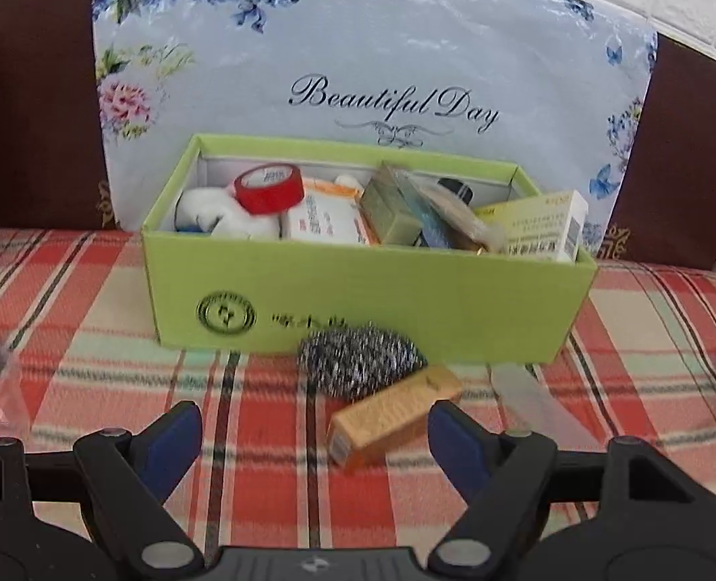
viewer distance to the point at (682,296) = 448 mm
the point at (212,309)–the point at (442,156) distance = 232 mm
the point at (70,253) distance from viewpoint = 374 mm
